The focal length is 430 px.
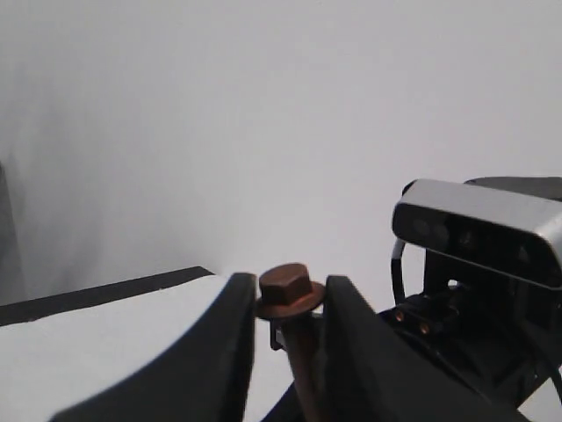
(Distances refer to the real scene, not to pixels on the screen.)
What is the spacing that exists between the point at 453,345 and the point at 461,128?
504mm

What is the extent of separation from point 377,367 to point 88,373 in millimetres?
497

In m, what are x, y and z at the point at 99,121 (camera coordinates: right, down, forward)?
(-0.404, -0.156, 0.969)

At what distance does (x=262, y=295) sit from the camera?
0.371 ft

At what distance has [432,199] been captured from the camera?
7.11 inches

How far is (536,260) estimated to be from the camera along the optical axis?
155 mm

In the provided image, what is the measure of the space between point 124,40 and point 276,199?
476 millimetres

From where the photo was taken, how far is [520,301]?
188 mm

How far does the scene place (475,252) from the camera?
0.563 feet

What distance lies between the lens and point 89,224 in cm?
101.4

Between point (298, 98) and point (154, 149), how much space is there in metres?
0.343

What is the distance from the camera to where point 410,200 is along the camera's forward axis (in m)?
0.186

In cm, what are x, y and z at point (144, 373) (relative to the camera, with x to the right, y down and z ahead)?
(-2.2, 2.9, 7.1)

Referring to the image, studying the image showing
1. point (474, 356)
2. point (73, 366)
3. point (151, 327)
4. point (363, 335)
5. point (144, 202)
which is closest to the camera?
point (363, 335)

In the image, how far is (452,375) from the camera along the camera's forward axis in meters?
0.161

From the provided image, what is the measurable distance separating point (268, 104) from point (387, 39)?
22.7 centimetres

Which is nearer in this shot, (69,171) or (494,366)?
(494,366)

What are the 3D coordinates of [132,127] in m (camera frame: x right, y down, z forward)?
(-0.317, -0.136, 0.924)

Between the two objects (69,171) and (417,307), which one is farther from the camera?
(69,171)

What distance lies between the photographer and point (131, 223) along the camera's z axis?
0.950 meters

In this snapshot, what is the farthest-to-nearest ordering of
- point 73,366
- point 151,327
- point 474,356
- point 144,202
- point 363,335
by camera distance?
point 144,202 > point 151,327 > point 73,366 > point 474,356 > point 363,335

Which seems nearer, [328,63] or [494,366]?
[494,366]

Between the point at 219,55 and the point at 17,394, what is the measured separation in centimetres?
60.0
